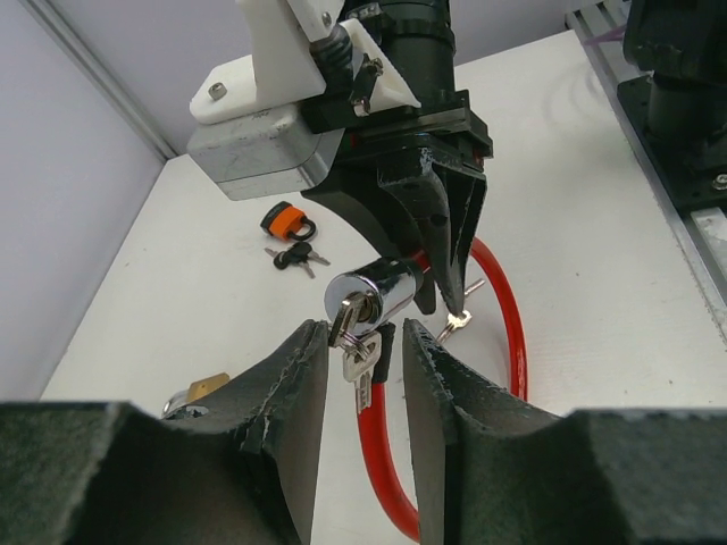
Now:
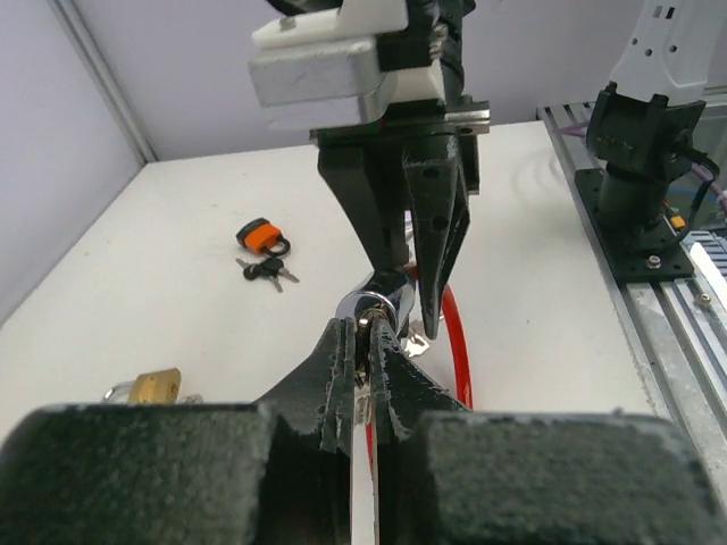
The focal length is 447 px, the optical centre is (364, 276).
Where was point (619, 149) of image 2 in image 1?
[665, 55]
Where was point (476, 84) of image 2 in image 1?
[490, 3]
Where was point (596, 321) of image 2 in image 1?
[658, 263]
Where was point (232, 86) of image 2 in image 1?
hidden
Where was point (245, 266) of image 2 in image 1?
[275, 255]
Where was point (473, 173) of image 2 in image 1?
[480, 141]
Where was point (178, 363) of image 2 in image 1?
[227, 367]
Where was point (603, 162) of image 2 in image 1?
[649, 72]
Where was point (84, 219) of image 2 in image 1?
[119, 230]
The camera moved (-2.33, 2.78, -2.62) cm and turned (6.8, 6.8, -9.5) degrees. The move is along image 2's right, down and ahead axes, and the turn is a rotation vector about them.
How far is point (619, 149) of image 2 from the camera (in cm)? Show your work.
Match in image 1: (665, 55)
Lens distortion: small
Corrected for the turn = (665, 55) rotated by (-6.8, -6.8, 9.5) degrees = (607, 172)
Shift in y = 172 - 149 = 23 px
Pixels from centre = 172 - 276 = -104 px
Depth = (focal length * move down - pixels from centre * move ahead) / shift = (447 * 2.78 - (-104) * (-2.62)) / 23 = (1242.66 - 272.48) / 23 = 970.18 / 23 = 42.2 cm
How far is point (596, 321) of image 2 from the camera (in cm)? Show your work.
Match in image 1: (658, 263)
Lens distortion: small
Corrected for the turn = (658, 263) rotated by (-6.8, -6.8, 9.5) degrees = (584, 357)
Shift in y = 357 - 321 = 36 px
Pixels from centre = 357 - 276 = 81 px
Depth = (focal length * move down - pixels from centre * move ahead) / shift = (447 * 2.78 - 81 * (-2.62)) / 36 = (1242.66 - (-212.22)) / 36 = 1454.88 / 36 = 40.4 cm
